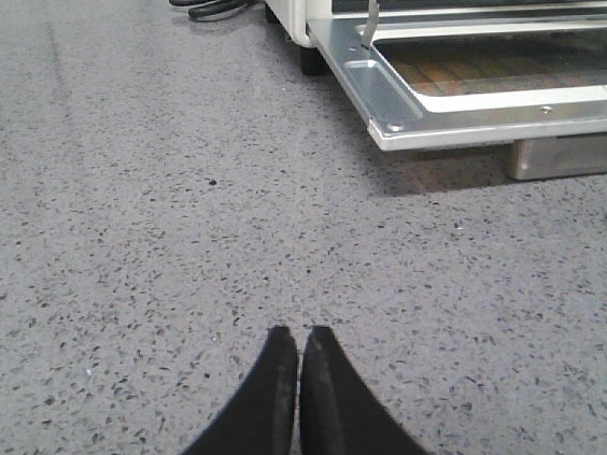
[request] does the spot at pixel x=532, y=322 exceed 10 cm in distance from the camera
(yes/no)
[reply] Yes.
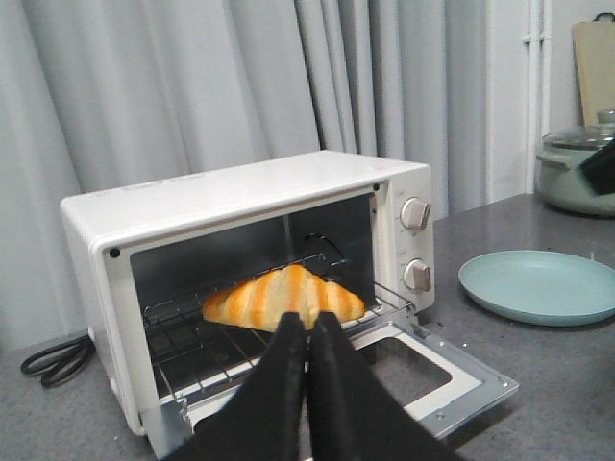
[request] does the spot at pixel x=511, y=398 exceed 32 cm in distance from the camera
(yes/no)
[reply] Yes.
